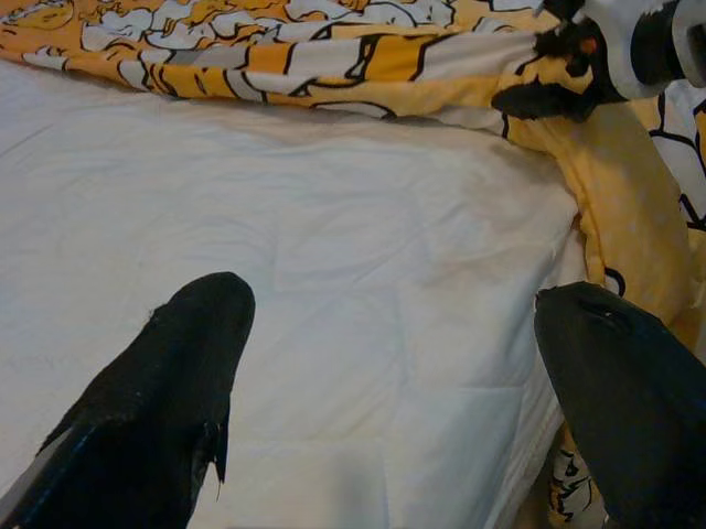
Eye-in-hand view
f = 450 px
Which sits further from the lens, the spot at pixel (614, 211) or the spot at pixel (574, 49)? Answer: the spot at pixel (614, 211)
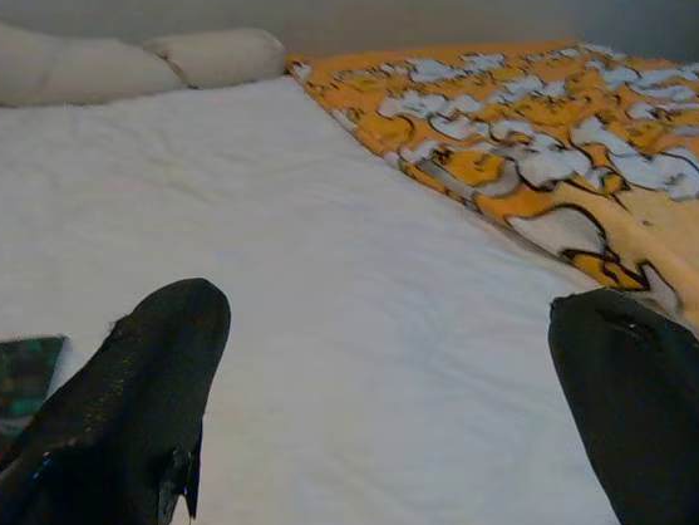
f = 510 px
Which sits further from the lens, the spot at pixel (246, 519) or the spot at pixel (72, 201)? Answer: the spot at pixel (72, 201)
